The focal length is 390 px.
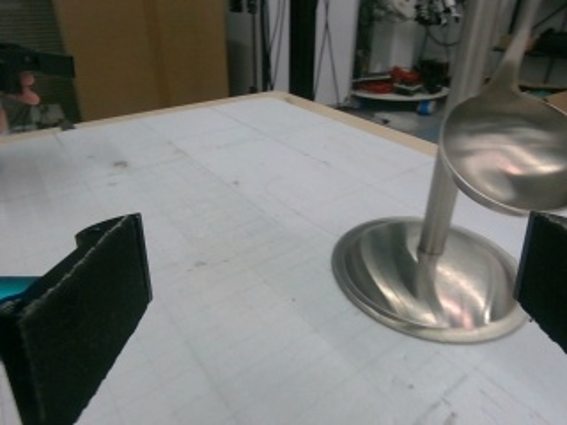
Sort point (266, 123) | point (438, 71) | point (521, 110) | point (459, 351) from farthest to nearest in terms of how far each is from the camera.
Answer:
point (438, 71)
point (266, 123)
point (459, 351)
point (521, 110)

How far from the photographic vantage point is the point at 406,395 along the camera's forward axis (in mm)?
201

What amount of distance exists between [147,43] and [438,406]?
202.7 cm

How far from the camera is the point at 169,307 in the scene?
0.263 metres

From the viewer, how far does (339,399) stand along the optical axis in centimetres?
20.1

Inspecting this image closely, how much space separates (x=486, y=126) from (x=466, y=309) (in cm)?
12.2

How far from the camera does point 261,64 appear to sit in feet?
5.346

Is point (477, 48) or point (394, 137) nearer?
point (477, 48)

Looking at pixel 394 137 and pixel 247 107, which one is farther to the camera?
pixel 247 107

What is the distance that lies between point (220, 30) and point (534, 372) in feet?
6.881

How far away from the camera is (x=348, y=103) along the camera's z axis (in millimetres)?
2946

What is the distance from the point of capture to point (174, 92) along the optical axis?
2.016 m

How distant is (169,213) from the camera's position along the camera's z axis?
371 mm

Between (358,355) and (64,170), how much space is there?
0.410 m

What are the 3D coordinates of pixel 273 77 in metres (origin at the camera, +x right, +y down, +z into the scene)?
(-0.042, -0.591, 1.677)

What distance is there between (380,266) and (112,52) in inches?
75.69

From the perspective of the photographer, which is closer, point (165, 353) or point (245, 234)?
point (165, 353)

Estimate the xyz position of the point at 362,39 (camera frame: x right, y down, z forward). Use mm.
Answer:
(635, -1389, 3073)

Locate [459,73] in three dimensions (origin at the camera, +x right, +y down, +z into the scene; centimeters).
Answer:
(10.3, -8.1, 22.2)

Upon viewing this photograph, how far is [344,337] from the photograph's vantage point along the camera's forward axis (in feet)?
0.774

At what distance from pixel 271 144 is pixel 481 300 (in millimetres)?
353

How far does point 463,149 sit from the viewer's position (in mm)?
179

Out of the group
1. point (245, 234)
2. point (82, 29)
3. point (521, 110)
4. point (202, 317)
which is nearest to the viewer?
point (521, 110)
